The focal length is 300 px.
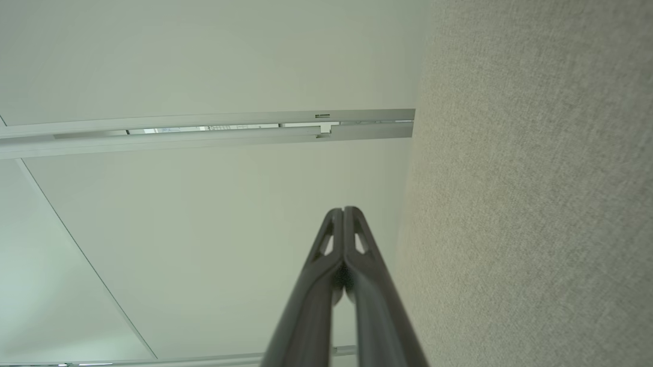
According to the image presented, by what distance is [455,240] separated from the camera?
26.2 cm

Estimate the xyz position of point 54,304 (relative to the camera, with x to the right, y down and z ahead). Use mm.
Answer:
(-1010, 452, 1086)

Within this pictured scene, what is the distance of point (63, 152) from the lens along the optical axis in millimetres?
760

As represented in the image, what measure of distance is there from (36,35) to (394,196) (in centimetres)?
91.7

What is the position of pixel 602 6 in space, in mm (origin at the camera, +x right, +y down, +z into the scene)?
(121, -78, 123)

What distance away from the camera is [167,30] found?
63.0 cm

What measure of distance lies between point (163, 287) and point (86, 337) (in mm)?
536

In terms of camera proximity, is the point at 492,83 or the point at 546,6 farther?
the point at 492,83

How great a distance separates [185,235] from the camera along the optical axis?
917mm

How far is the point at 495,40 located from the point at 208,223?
861 millimetres

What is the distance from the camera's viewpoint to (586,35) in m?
0.133

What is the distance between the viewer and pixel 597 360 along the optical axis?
0.129 metres

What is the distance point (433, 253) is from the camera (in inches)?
12.34

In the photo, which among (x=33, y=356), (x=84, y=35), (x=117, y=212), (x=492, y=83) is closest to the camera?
(x=492, y=83)

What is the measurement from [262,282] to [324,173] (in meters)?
0.489

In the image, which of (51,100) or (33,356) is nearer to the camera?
(51,100)

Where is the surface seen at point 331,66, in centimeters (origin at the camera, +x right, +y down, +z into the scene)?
(1.5, -26.1, 67.5)

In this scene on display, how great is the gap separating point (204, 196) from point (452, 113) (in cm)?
73.9

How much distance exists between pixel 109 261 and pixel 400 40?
108.5 centimetres

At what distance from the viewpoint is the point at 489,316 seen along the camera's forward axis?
0.211 meters

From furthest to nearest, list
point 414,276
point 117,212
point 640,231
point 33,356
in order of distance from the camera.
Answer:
point 33,356, point 117,212, point 414,276, point 640,231

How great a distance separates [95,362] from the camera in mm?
1311

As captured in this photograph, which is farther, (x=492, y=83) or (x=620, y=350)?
(x=492, y=83)
